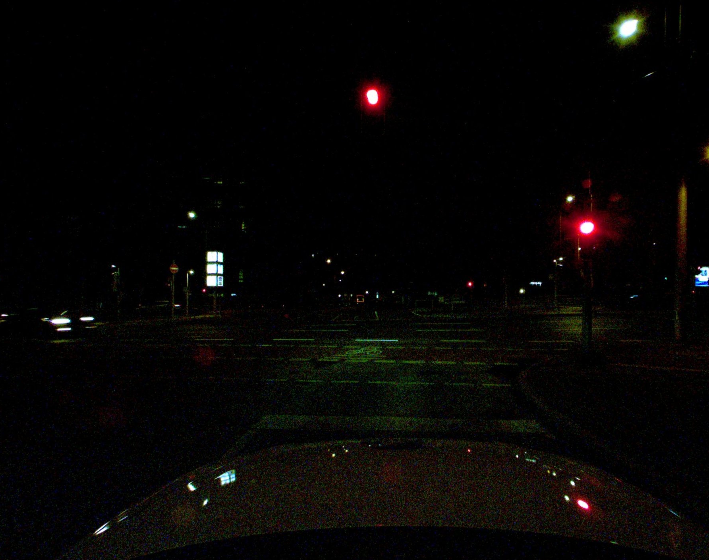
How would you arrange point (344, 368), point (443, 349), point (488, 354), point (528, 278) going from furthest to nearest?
point (528, 278) > point (443, 349) > point (488, 354) > point (344, 368)

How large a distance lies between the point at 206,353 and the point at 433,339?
7.25 m

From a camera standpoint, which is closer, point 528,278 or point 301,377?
point 301,377

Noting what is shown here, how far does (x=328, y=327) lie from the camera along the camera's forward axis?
1856 cm

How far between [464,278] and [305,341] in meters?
40.5

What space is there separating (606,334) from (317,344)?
10826 millimetres

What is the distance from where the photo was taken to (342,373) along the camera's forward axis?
7758 millimetres

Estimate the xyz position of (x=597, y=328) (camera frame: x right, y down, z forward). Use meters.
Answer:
(10.30, 2.02, 15.49)

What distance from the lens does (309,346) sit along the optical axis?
469 inches

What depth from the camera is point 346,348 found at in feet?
37.4

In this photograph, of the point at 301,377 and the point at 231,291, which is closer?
the point at 301,377

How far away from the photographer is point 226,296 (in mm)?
56629

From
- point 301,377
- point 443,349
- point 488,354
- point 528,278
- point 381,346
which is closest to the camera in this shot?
point 301,377

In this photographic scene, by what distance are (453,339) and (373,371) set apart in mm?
6138

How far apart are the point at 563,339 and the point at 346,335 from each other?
7824mm

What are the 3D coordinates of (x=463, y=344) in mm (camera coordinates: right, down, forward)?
(3487, 2043, 12085)

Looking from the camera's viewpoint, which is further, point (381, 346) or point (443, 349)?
point (381, 346)

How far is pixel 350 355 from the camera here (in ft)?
32.8

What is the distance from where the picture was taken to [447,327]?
17.3m

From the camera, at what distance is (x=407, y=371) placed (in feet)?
25.4

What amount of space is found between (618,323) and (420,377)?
14.6 metres

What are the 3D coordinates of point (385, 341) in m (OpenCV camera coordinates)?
(1.05, 2.05, 13.00)

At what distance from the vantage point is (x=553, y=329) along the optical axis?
15.8 metres
